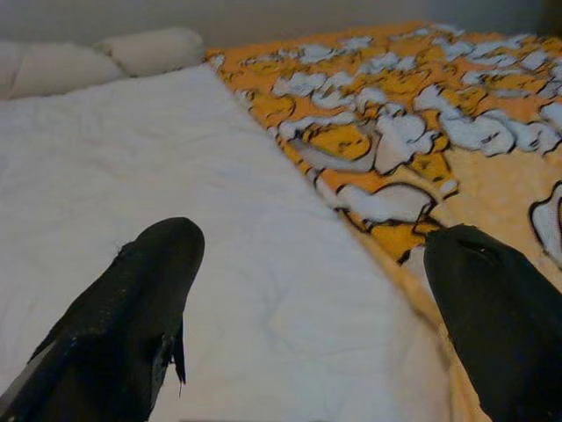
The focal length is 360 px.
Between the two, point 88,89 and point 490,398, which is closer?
point 490,398

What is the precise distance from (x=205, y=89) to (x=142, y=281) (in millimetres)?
917

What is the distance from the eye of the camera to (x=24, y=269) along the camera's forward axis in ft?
1.396

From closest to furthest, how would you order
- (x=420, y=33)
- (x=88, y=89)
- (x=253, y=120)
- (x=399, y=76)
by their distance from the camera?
(x=253, y=120)
(x=399, y=76)
(x=88, y=89)
(x=420, y=33)

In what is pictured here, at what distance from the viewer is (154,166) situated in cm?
60.4

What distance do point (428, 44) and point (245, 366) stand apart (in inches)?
42.16

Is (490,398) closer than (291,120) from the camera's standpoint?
Yes

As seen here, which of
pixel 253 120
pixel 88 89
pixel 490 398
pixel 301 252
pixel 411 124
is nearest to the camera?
pixel 490 398

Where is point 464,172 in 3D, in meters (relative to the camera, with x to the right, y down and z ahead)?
(0.241, -0.058, 0.483)

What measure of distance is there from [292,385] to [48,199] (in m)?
0.474

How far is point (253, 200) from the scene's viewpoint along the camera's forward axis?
0.501m

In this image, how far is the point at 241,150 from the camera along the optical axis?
0.622m

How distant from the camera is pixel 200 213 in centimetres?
48.8

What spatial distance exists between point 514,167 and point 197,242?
51.2cm

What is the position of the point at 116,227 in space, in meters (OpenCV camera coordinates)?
(-0.222, 0.015, 0.478)

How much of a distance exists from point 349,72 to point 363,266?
0.659m

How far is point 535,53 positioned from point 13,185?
1161 mm

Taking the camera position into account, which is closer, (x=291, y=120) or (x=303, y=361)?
(x=303, y=361)

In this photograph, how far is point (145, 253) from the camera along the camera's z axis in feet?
0.256

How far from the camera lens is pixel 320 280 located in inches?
14.77

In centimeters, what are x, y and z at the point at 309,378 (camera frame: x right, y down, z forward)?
(2.1, 13.2, 29.5)

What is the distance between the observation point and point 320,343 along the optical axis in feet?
1.045

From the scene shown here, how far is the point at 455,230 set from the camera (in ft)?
0.307
